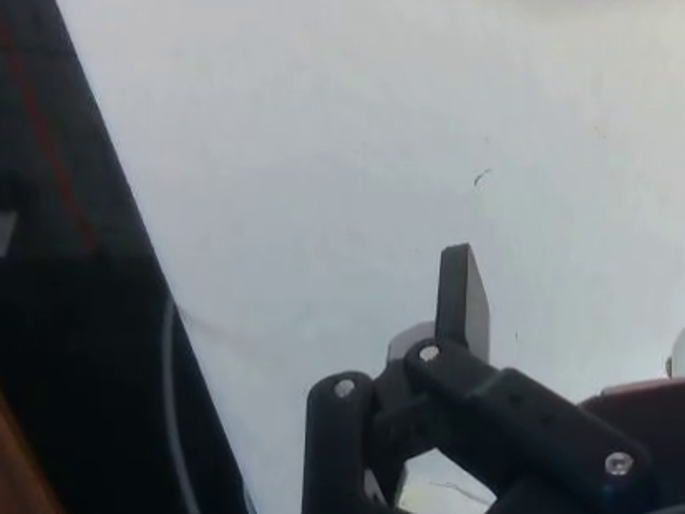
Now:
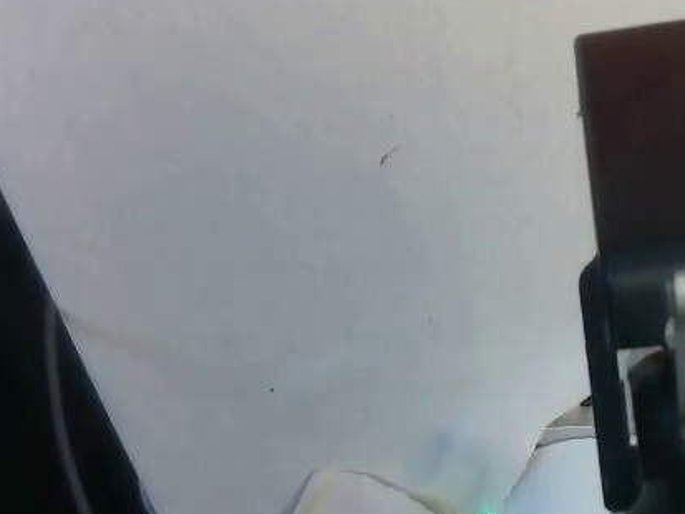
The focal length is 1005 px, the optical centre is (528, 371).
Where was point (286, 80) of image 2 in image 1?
[391, 103]
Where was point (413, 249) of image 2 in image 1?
[503, 264]
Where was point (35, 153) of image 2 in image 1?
[168, 169]
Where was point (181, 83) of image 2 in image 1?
[298, 106]
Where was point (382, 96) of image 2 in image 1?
[477, 118]
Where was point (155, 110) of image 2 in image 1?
[274, 130]
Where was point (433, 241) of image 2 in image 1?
[522, 257]
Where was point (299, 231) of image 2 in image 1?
[398, 245]
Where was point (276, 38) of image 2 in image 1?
[384, 65]
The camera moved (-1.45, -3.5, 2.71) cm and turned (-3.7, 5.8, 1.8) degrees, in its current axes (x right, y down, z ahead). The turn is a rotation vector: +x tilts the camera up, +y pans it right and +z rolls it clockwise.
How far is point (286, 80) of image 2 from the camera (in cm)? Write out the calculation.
Same point in image 1: (391, 103)
Lens distortion: small
With the camera's turn undone = (391, 103) rotated by (3.7, -5.8, -1.8) degrees = (272, 32)
Parallax in y = 32 - 80 = -48 px
Pixels from centre = 32 - 371 = -339 px
Depth = (focal length * move down - pixels from centre * move ahead) / parallax = (1005 * (-3.5) - (-339) * 2.71) / (-48) = (-3517.5 - (-918.69)) / (-48) = -2598.81 / (-48) = 54.1 cm
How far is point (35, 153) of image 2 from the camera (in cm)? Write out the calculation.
Same point in image 1: (168, 169)
Lens distortion: small
With the camera's turn undone = (168, 169) rotated by (3.7, -5.8, -1.8) degrees = (34, 104)
Parallax in y = 104 - 153 = -49 px
Pixels from centre = 104 - 371 = -267 px
Depth = (focal length * move down - pixels from centre * move ahead) / parallax = (1005 * (-3.5) - (-267) * 2.71) / (-49) = (-3517.5 - (-723.57)) / (-49) = -2793.93 / (-49) = 57.0 cm
